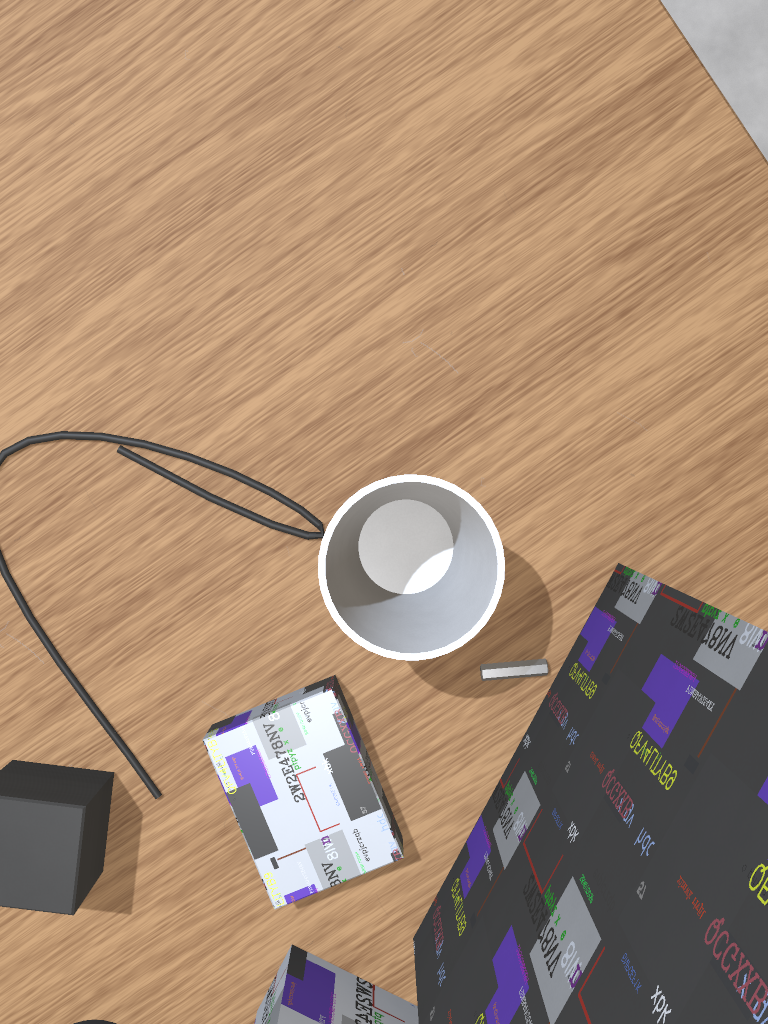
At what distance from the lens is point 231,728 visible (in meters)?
0.489

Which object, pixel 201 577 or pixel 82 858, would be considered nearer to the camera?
pixel 82 858

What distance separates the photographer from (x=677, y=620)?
0.393 m

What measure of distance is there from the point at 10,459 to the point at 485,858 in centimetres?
30.3

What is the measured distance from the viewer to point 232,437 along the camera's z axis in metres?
0.509

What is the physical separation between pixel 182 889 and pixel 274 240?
33.3cm

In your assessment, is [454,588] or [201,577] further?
[201,577]

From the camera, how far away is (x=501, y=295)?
19.91 inches

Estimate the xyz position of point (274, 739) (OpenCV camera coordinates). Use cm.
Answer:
(-5.3, 10.9, 48.8)

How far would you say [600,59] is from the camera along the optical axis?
49.9 cm

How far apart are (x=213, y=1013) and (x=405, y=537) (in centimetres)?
26.7

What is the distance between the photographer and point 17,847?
1.536 feet

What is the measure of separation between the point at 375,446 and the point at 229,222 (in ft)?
0.434

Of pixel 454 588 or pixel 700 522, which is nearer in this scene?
pixel 454 588

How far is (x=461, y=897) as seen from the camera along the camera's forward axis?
47.9cm

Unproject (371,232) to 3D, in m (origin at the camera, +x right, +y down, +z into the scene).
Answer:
(-0.006, -0.139, 0.504)

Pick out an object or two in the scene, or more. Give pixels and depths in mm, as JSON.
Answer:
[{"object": "block", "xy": [51, 834], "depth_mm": 468}]

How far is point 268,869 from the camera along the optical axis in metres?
0.492
